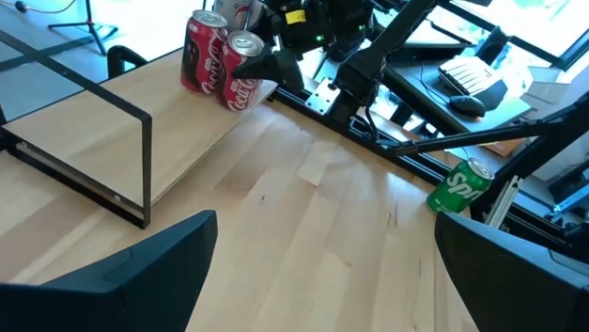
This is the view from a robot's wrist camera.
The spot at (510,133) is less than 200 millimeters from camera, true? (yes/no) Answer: No
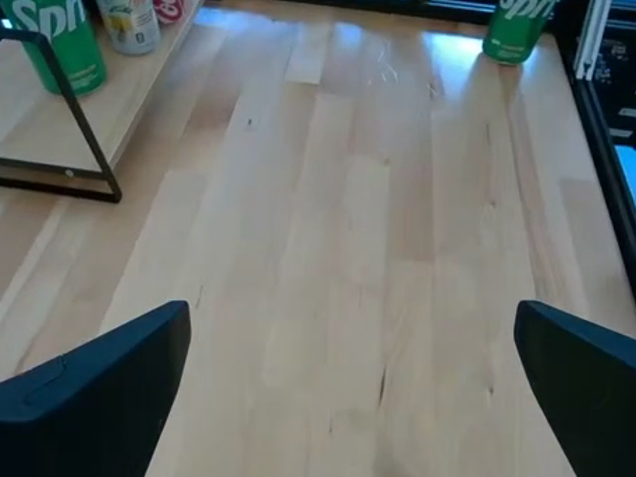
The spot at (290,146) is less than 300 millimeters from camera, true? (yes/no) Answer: No
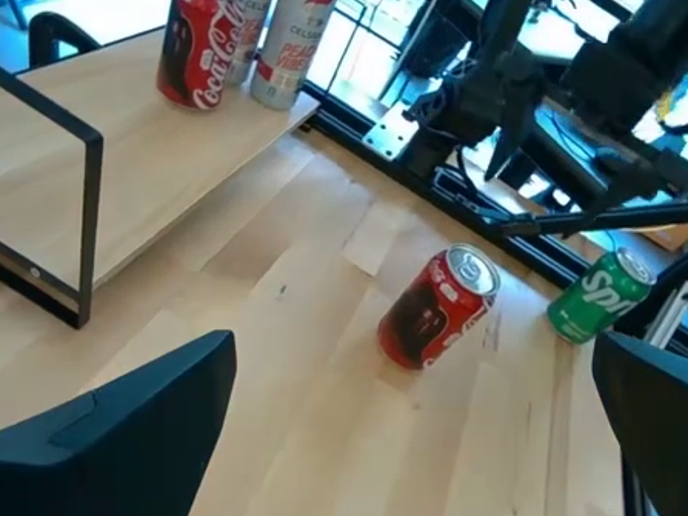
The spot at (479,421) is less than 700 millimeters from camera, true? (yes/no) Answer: Yes
